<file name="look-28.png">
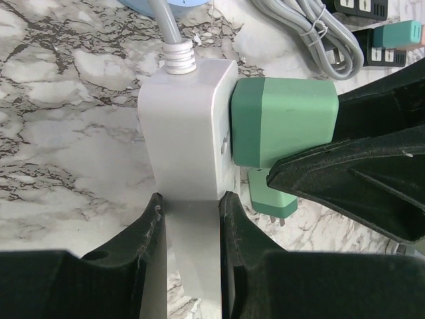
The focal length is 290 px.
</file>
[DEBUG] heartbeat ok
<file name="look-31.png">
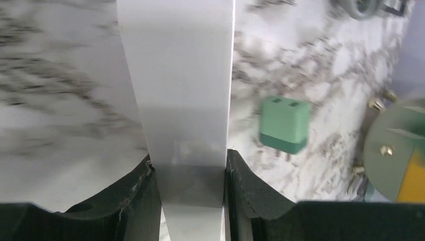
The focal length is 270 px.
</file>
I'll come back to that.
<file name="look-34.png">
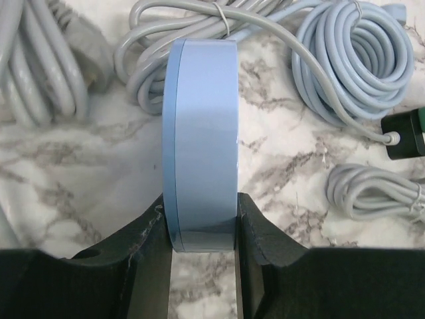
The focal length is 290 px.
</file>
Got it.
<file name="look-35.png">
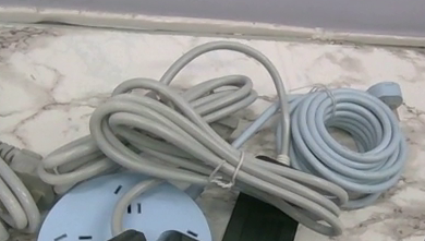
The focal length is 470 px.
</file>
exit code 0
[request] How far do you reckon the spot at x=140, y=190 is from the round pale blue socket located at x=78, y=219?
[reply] The distance from the spot at x=140, y=190 to the round pale blue socket located at x=78, y=219 is 4.2 cm.
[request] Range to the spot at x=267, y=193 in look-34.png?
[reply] The depth of the spot at x=267, y=193 in look-34.png is 23.4 cm.
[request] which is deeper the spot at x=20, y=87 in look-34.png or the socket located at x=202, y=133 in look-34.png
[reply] Of the pair the spot at x=20, y=87 in look-34.png and the socket located at x=202, y=133 in look-34.png, the one farther out is the spot at x=20, y=87 in look-34.png.
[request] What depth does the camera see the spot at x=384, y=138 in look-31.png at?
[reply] From the lens, the spot at x=384, y=138 in look-31.png is about 53.5 cm away.
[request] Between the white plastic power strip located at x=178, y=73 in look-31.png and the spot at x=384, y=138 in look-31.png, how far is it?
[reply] The segment joining the spot at x=384, y=138 in look-31.png and the white plastic power strip located at x=178, y=73 in look-31.png has a length of 57.4 cm.
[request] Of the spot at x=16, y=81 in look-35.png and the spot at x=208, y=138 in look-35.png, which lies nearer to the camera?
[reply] In the depth comparison of the spot at x=16, y=81 in look-35.png and the spot at x=208, y=138 in look-35.png, the closer one is the spot at x=208, y=138 in look-35.png.
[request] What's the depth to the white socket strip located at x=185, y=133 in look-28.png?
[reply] The estimated depth of the white socket strip located at x=185, y=133 in look-28.png from the camera is 10.9 cm.
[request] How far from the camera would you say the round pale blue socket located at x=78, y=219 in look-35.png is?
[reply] The camera sees the round pale blue socket located at x=78, y=219 in look-35.png at a depth of 32.1 cm.
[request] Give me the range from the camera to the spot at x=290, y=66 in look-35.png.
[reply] The range from the camera to the spot at x=290, y=66 in look-35.png is 48.3 cm.
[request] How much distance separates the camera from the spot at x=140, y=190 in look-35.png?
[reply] From where the picture was taken, the spot at x=140, y=190 in look-35.png is about 32.6 cm away.
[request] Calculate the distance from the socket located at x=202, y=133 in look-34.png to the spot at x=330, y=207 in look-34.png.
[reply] The distance of the socket located at x=202, y=133 in look-34.png from the spot at x=330, y=207 in look-34.png is about 20.0 cm.
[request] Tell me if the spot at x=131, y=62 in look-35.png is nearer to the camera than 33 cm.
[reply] No
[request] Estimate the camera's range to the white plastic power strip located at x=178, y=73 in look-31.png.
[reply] The white plastic power strip located at x=178, y=73 in look-31.png has a depth from the camera of 8.1 cm.
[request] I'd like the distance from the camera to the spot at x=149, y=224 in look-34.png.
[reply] The picture puts the spot at x=149, y=224 in look-34.png at a depth of 10.0 cm.
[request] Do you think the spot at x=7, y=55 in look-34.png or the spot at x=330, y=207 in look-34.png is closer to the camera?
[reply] Of the spot at x=7, y=55 in look-34.png and the spot at x=330, y=207 in look-34.png, the shallower in depth is the spot at x=7, y=55 in look-34.png.
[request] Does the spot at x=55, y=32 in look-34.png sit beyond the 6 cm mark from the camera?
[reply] Yes
